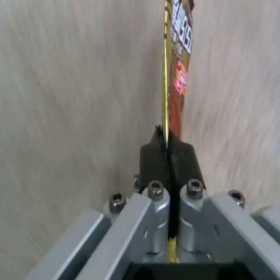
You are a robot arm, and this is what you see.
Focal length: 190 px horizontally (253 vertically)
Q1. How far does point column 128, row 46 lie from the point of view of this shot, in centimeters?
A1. 22.4 cm

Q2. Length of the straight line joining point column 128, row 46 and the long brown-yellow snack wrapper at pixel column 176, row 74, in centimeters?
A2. 10.2 cm

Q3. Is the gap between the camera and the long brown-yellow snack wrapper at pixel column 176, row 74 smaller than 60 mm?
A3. no

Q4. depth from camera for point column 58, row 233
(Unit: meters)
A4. 0.174 m

